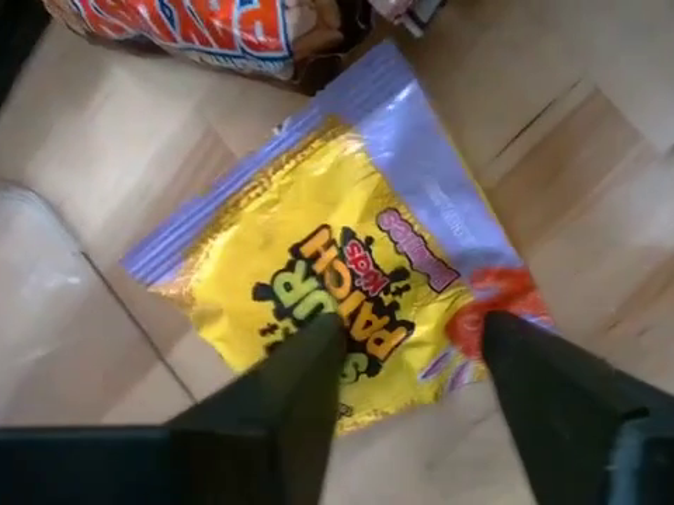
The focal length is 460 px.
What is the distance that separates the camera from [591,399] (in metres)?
0.06

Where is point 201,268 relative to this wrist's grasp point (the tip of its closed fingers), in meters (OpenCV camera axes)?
(-0.052, -0.015, 0.000)

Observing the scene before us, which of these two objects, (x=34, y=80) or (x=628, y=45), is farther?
(x=34, y=80)

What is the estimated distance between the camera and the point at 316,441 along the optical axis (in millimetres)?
79

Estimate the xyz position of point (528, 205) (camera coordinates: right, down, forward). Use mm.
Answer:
(39, -10, 90)

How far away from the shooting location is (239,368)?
0.11 meters

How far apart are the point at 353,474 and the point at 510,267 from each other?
0.225 feet

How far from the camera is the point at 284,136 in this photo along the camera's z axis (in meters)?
0.10

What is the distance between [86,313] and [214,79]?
0.08m

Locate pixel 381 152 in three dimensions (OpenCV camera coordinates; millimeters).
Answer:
(9, -21, 95)

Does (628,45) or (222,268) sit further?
(222,268)

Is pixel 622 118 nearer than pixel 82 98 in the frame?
Yes

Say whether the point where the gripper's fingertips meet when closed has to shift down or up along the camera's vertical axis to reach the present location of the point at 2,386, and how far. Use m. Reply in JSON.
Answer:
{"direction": "down", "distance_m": 0.027}

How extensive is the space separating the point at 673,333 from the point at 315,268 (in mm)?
75

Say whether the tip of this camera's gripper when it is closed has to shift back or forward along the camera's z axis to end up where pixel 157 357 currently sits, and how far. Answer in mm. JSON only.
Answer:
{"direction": "forward", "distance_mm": 28}

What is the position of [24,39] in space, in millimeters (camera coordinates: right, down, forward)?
(-85, -58, 132)

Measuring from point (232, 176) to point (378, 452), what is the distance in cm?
7.6

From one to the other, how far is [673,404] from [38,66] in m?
0.16

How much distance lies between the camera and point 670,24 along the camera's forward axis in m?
0.07

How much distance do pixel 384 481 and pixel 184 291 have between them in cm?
6.9

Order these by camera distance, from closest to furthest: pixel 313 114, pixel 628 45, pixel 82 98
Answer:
pixel 628 45
pixel 313 114
pixel 82 98

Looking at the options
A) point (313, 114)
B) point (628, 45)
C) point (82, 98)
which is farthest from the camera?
point (82, 98)

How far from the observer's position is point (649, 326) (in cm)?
8.5

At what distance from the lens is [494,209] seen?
0.09 m

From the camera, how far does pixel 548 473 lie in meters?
0.07

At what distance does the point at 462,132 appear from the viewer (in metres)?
0.09

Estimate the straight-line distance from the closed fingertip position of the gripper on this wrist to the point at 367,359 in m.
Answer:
0.02
